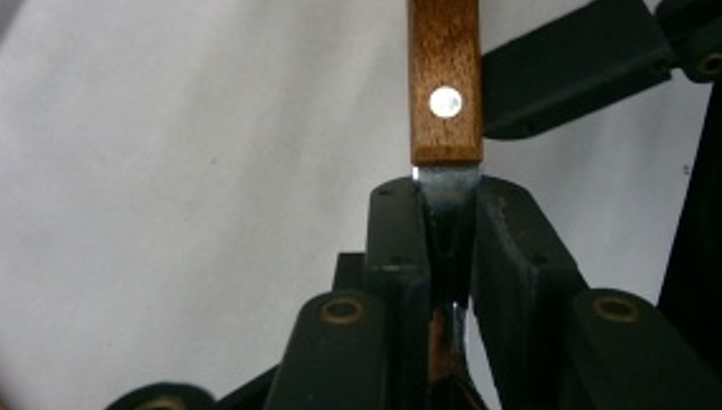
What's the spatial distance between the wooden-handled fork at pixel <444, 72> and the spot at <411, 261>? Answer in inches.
Around 1.4 in.
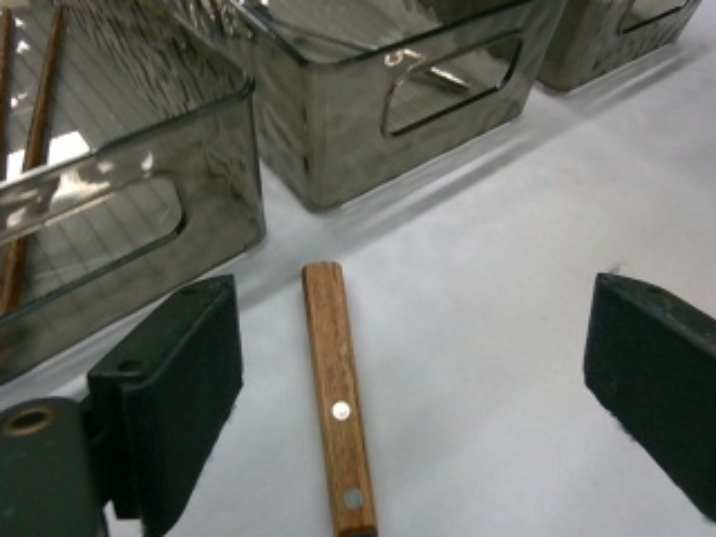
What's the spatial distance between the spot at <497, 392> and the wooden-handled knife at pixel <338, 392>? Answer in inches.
Around 2.4 in.
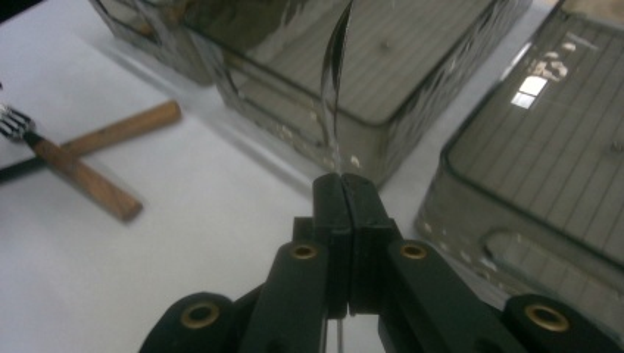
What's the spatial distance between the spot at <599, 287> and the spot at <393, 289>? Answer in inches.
Around 4.3 in.
